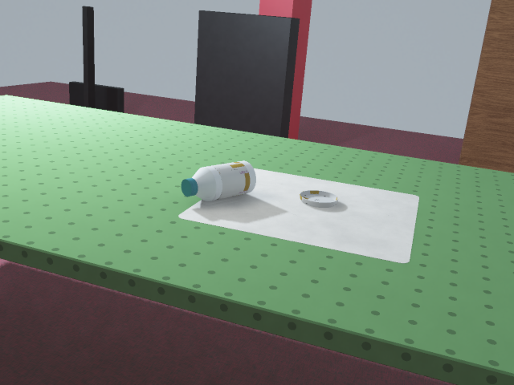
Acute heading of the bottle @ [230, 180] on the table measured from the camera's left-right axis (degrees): 43°
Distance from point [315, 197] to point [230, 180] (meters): 0.17 metres
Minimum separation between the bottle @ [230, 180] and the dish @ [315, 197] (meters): 0.08 metres
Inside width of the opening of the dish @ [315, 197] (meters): 0.07 metres
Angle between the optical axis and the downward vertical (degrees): 72°
